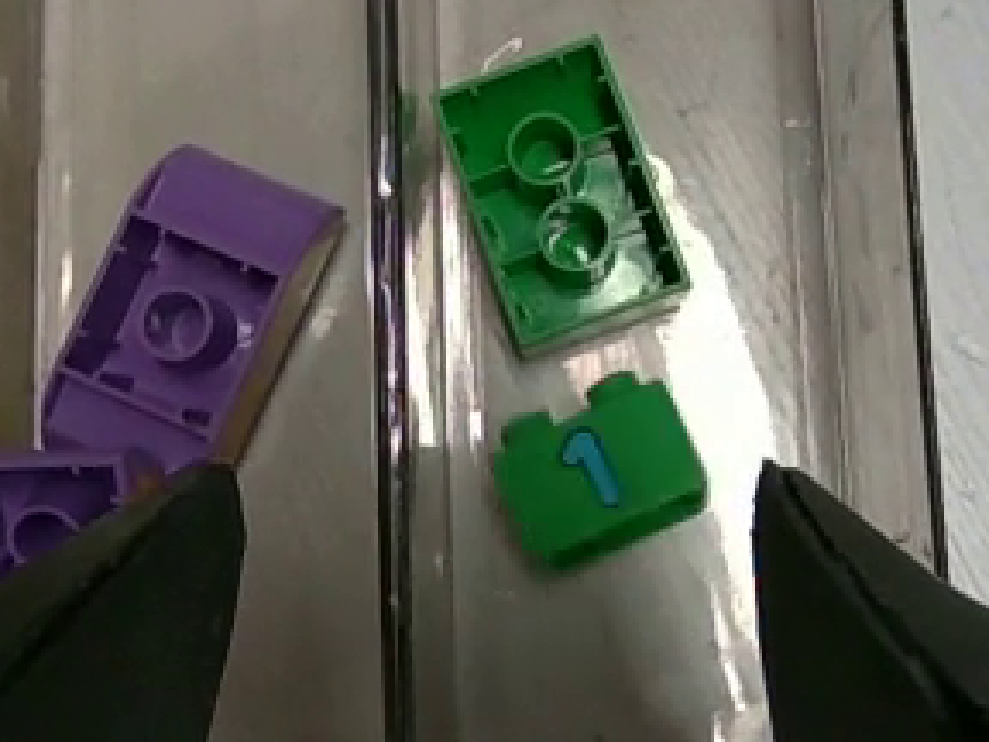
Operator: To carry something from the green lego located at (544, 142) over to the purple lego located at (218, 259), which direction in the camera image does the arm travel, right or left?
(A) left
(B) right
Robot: (A) left
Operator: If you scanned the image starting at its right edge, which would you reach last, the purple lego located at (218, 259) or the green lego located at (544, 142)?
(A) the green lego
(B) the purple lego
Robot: (B) the purple lego
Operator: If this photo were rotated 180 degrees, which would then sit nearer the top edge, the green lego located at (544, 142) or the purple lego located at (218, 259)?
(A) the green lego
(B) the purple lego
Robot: (B) the purple lego
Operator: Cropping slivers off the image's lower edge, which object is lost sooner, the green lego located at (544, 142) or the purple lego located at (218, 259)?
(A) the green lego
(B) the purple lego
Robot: (B) the purple lego
